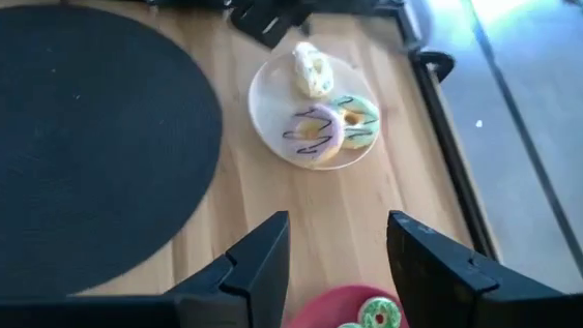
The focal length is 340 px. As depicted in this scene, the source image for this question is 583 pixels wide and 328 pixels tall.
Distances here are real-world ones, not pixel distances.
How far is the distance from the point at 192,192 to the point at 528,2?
296.6cm

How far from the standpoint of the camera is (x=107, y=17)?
0.493 m

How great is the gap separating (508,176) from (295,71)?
1.602 metres

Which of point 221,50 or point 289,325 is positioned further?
point 221,50

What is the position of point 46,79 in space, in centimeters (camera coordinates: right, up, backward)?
(-30.9, 10.7, -43.7)

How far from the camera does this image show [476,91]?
1.851 meters

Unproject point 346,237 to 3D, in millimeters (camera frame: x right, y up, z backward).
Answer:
(75, -99, -451)

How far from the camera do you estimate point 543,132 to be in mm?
1837

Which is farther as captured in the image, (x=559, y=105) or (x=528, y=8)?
(x=528, y=8)

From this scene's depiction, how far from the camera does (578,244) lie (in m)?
1.589

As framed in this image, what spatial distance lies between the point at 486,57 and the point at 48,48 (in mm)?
2220

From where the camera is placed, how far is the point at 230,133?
469mm

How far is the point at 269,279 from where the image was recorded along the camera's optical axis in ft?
0.247

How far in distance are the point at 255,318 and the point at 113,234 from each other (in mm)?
378

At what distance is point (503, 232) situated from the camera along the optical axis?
1517mm

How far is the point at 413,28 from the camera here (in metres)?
0.614

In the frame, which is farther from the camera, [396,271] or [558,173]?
[558,173]
